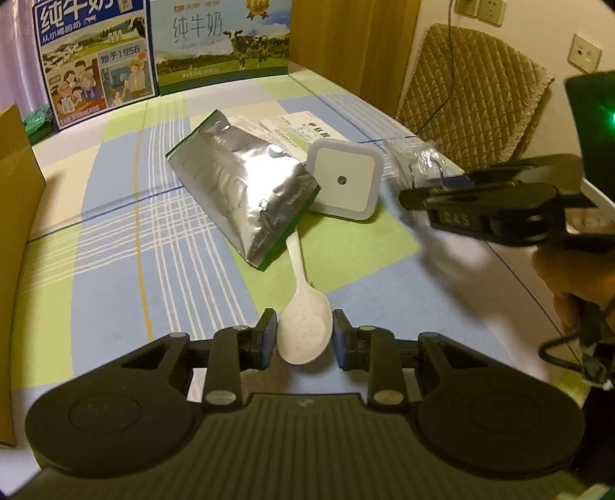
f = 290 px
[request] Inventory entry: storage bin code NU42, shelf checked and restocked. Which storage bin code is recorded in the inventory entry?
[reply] NU42
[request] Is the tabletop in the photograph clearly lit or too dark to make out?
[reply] The tabletop is clearly lit.
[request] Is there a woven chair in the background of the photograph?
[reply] Yes, a woven chair is visible in the background.
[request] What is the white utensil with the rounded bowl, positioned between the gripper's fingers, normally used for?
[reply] It is a spoon, which is normally used for eating, scooping or stirring food.
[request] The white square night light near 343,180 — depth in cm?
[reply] 23.5 cm
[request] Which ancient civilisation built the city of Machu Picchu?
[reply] Machu Picchu was built by the Inca civilisation.
